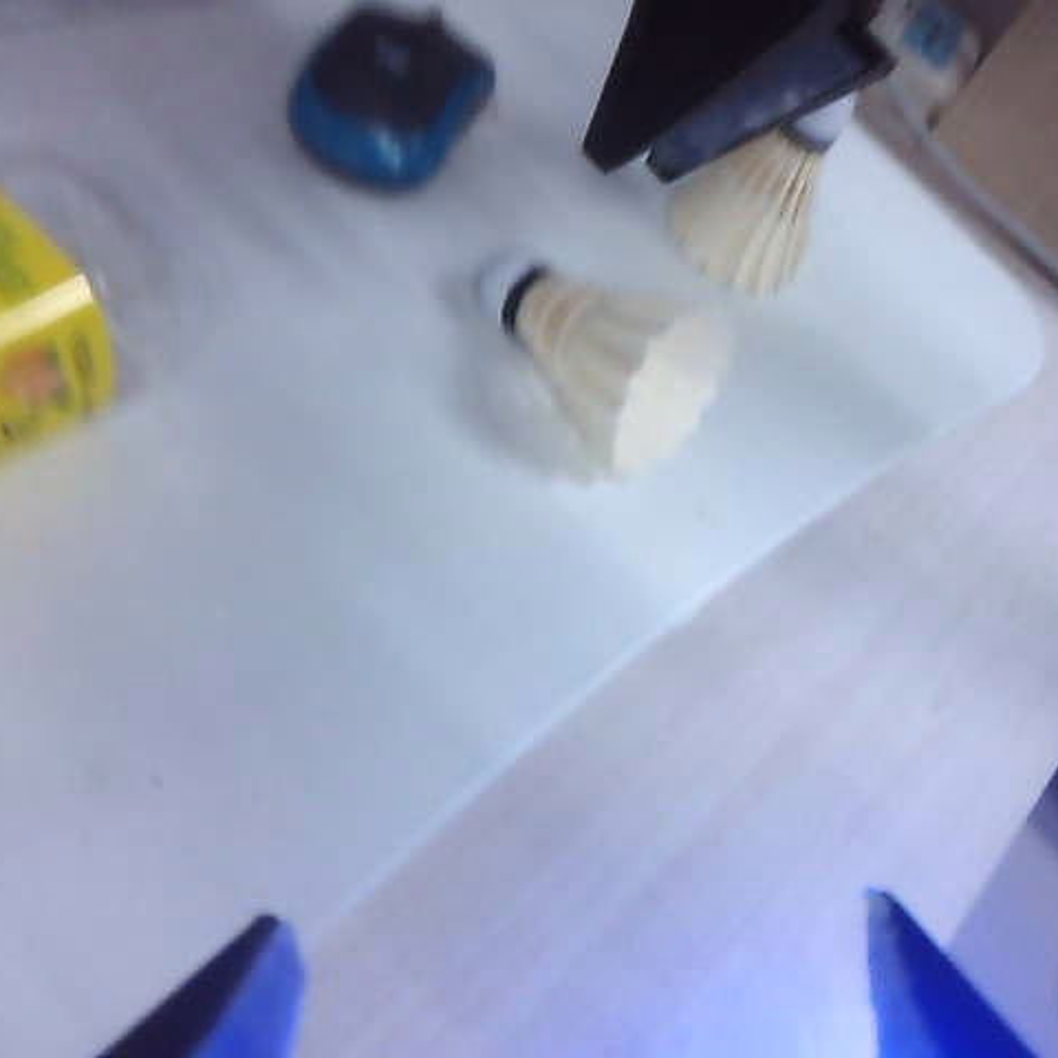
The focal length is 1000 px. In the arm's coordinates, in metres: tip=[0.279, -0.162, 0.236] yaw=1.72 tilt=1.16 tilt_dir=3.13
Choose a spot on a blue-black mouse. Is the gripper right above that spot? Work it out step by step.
Blue-black mouse: pixel (384, 98)
Going straight down, the gripper lands: below the image
Gap right in the image: about -0.054 m
Gap up in the image: about 0.293 m
Image right, in the arm's axes = (cos(yaw), sin(yaw)) = (cos(1.72), sin(1.72)) = (-0.149, 0.989)
Image up, in the arm's axes = (-sin(yaw), cos(yaw)) = (-0.989, -0.149)
Move = gap right * image right + gap up * image up = -0.054 * (-0.149, 0.989) + 0.293 * (-0.989, -0.149) = (-0.282, -0.097) m
Goal = tip + move = (0.279, -0.162) + (-0.282, -0.097) = (-0.003, -0.259) m
Length of the move = sqrt((-0.282)^2 + (-0.097)^2) = 0.298 m
Lined up (within 0.02 m)? 0.298 >= 0.02, so no
